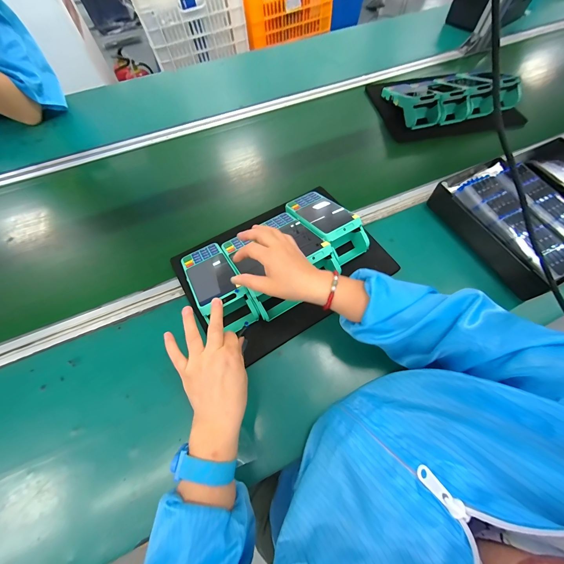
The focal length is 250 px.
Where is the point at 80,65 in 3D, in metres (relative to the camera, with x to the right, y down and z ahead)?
(-0.886, -0.951, 1.116)

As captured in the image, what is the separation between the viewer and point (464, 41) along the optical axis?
816 mm

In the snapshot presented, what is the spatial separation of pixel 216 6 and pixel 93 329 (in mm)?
1448

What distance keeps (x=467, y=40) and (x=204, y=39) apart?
3.543 ft

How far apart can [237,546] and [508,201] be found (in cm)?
62.2

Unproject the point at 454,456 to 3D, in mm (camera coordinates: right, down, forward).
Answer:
(132, 134, 195)

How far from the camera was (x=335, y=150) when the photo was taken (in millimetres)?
722

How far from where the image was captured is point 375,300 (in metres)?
0.308

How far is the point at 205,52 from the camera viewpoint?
1214 mm

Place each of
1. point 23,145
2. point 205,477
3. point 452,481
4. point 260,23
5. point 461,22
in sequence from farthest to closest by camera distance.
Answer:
point 260,23 → point 461,22 → point 23,145 → point 205,477 → point 452,481

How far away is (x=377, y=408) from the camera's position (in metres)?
0.256

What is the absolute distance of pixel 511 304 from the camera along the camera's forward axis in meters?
0.453

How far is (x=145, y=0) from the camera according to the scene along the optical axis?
1013 millimetres

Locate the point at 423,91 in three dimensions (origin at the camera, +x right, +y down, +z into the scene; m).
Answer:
(0.351, -0.471, 0.629)

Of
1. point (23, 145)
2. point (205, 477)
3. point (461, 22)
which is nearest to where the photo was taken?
point (205, 477)

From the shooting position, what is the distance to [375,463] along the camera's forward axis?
0.216m

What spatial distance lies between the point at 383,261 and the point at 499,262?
7.54 inches

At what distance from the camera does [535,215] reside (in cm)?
43.1

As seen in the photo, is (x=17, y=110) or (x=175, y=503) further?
(x=17, y=110)

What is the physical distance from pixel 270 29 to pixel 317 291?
1684 mm

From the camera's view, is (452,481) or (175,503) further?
(175,503)

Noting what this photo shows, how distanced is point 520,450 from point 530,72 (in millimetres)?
1835

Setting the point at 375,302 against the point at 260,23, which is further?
the point at 260,23
